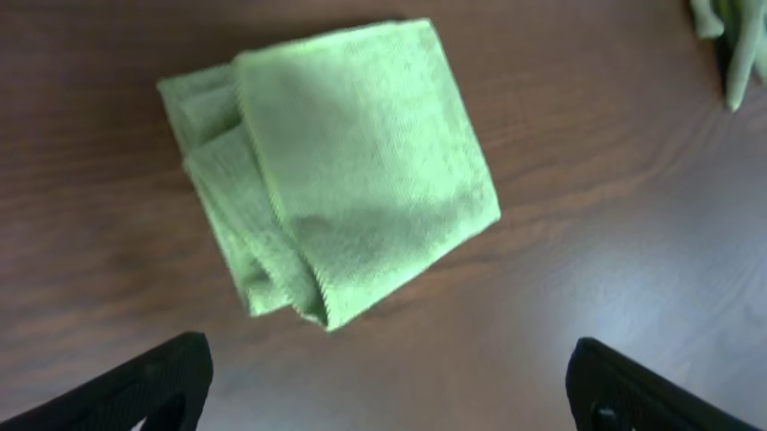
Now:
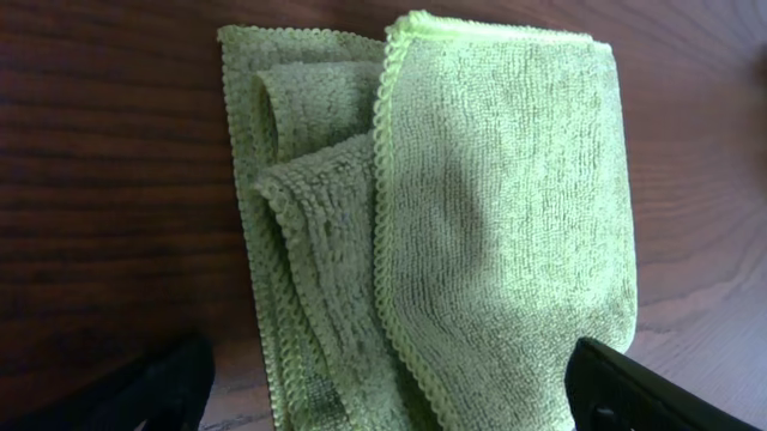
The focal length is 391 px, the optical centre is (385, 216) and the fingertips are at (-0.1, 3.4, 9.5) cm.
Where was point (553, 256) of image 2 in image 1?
[403, 172]
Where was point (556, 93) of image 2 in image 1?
[371, 68]
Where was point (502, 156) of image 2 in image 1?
[342, 114]
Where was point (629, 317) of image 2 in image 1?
[479, 204]
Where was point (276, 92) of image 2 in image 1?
[191, 112]
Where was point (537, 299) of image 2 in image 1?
[396, 200]
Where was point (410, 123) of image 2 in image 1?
[268, 111]
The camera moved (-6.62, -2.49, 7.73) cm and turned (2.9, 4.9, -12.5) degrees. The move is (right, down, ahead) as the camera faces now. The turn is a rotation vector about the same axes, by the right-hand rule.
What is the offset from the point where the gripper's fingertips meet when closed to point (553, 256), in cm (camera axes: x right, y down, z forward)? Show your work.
Match in image 1: (403, 172)
Lens distortion: small
Without the rotation = (403, 172) rotated by (-2.9, -4.9, 12.5) degrees = (377, 193)
Shift in x = 377 − 553 = -176 px
Pixels from centre = 377 − 385 = -8 px
Depth = (focal length × move right − pixels from centre × move ahead) / shift = (391 × (-6.62) − (-8) × 7.73) / (-176) = (-2588.42 − (-61.84)) / (-176) = -2526.58 / (-176) = 14.4 cm
Right of the camera = (x − centre x) × depth / focal length = (553 − 385) × 14.4 / 391 = 6.2 cm
Down from the camera = (y − centre y) × depth / focal length = (256 − 216) × 14.4 / 391 = 1.5 cm
From the fingertips = (right, down, depth) − fingertips = (6.2, 1.5, 14.4) − (-0.1, 3.4, 9.5) = (6.3, -1.9, 4.9) cm
Is that point where the fingertips would close? no
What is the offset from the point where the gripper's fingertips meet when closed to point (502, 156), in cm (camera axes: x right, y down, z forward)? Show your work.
Match in image 1: (342, 114)
Lens distortion: small
Without the rotation = (342, 114) rotated by (-2.9, -4.9, 12.5) degrees = (330, 123)
Shift in x = 330 − 502 = -172 px
Pixels from centre = 330 − 385 = -55 px
Depth = (focal length × move right − pixels from centre × move ahead) / shift = (391 × (-6.62) − (-55) × 7.73) / (-172) = (-2588.42 − (-425.15)) / (-172) = -2163.27 / (-172) = 12.6 cm
Right of the camera = (x − centre x) × depth / focal length = (502 − 385) × 12.6 / 391 = 3.8 cm
Down from the camera = (y − centre y) × depth / focal length = (156 − 216) × 12.6 / 391 = -1.9 cm
From the fingertips = (right, down, depth) − fingertips = (3.8, -1.9, 12.6) − (-0.1, 3.4, 9.5) = (3.9, -5.3, 3.1) cm
Is that point where the fingertips would close? no
